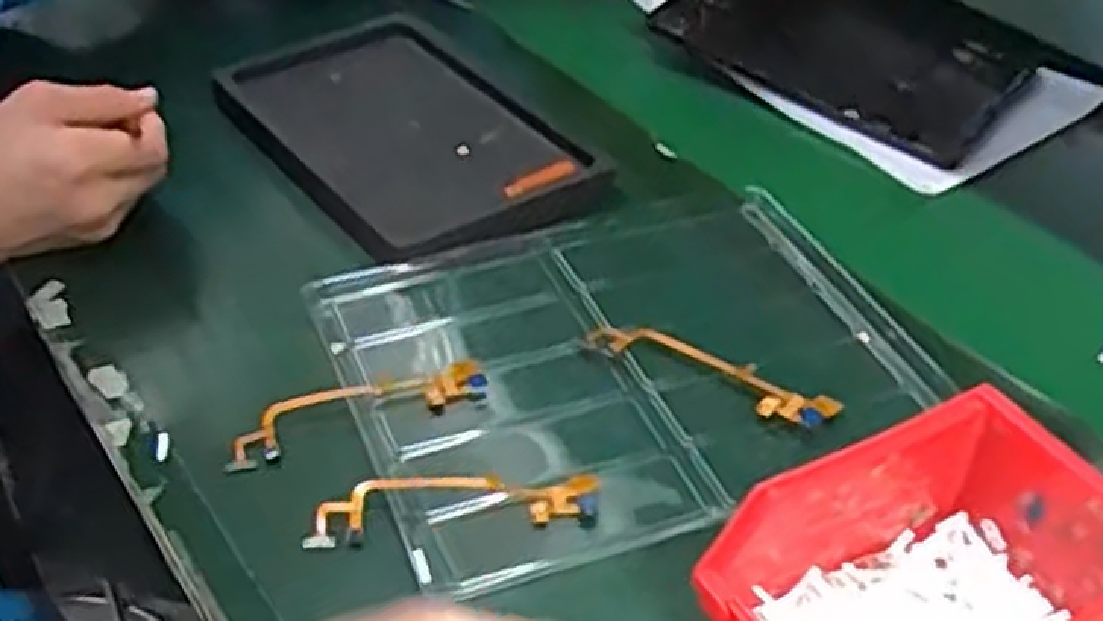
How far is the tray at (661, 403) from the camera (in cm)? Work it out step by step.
Edge pixels: (385, 506), (924, 349)
Actual span ≈ 27.9 cm
Apparent span = √((924 − 385)² + (506 − 349)²) = 561 px
Focal length ≈ 1130 px
Depth = focal length × actual span ÷ apparent span = 1130 × 27.9 ÷ 561 = 56.2 cm
